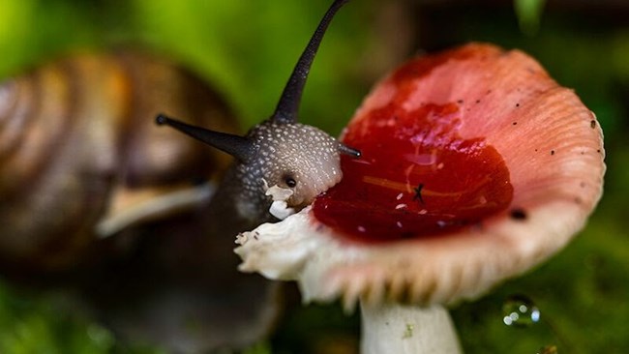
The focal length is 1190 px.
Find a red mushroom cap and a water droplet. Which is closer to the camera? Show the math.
Red mushroom cap: at (445, 186), depth: about 11.9 cm
Water droplet: at (520, 311), depth: about 14.0 cm
Depths: 11.9 < 14.0
Closer: red mushroom cap
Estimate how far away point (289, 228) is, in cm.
11.6
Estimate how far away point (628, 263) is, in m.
0.155
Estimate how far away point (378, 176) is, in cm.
12.4
